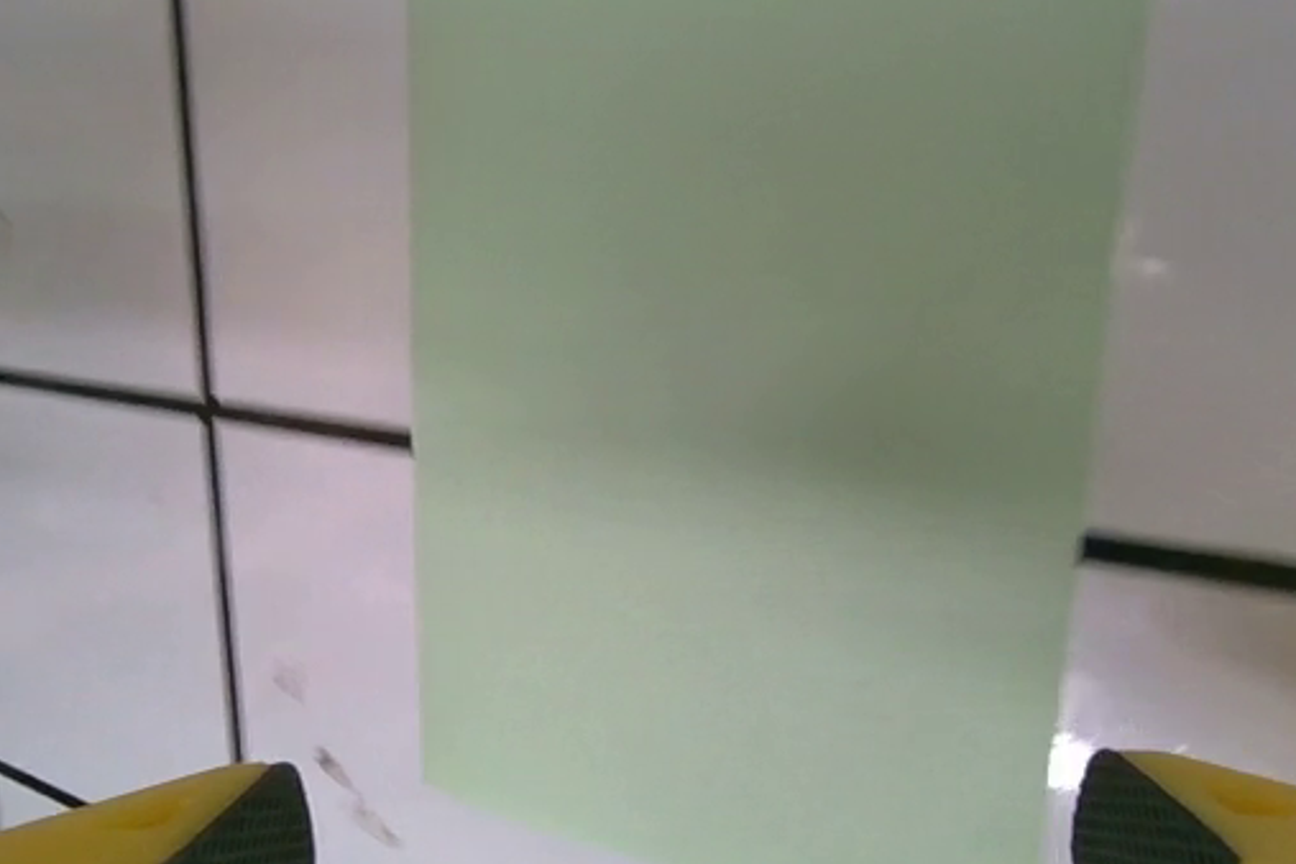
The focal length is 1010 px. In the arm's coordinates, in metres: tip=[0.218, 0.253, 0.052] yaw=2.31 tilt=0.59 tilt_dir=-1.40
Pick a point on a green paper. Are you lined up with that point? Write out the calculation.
Green paper: pixel (775, 83)
Where the gripper would land: (855, 656)
Gap right in the image ≈ -0.010 m
Gap up in the image ≈ 0.071 m
Image right, in the arm's axes = (cos(yaw), sin(yaw)) = (cos(2.31), sin(2.31)) = (-0.674, 0.739)
Image up, in the arm's axes = (-sin(yaw), cos(yaw)) = (-0.739, -0.674)
Move = gap right × image right + gap up × image up = -0.010 × (-0.674, 0.739) + 0.071 × (-0.739, -0.674) = (-0.046, -0.055) m
Goal = tip + move = (0.218, 0.253) + (-0.046, -0.055) = (0.172, 0.198) m
Distance to move = √((-0.046)² + (-0.055)²) = 0.072 m
Lined up (within 0.02 m)? 0.072 ≥ 0.02, so no
